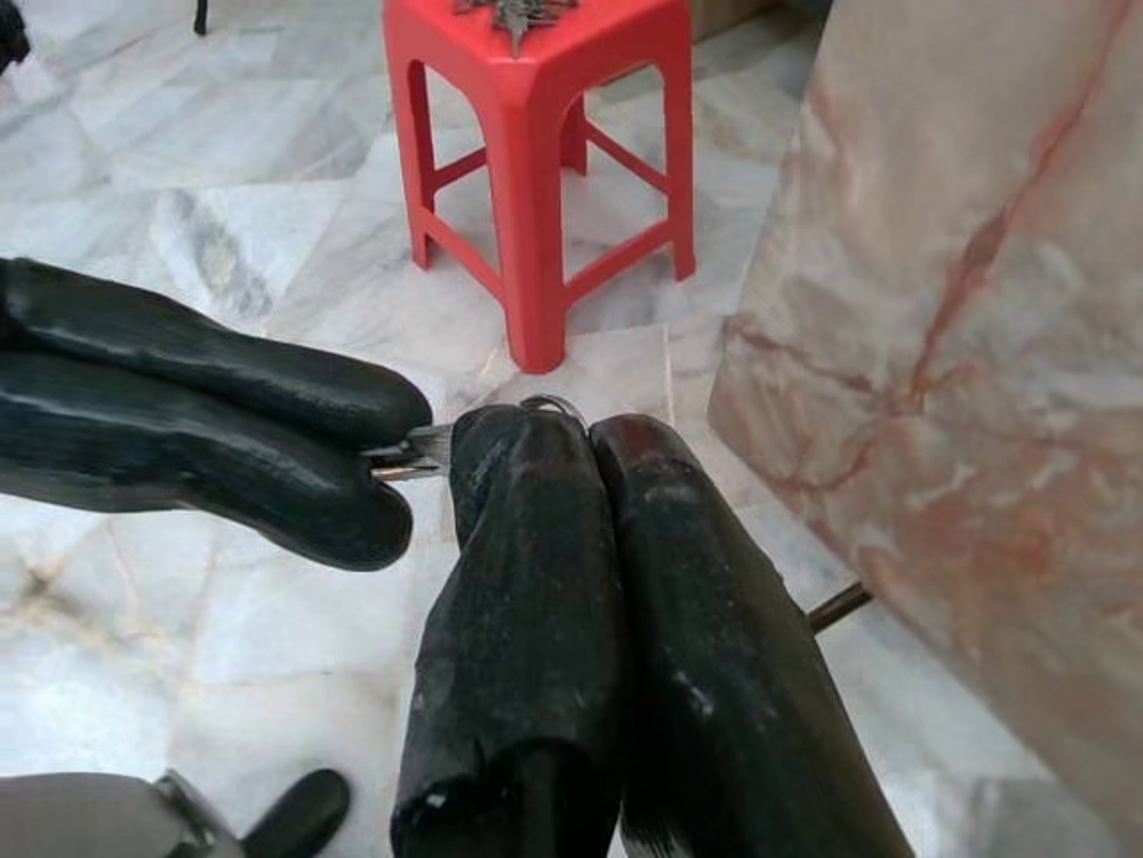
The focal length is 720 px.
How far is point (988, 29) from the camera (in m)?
0.32
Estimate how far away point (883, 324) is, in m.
0.45
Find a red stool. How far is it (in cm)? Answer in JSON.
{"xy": [525, 99], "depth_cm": 71.8}
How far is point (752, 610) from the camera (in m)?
0.06
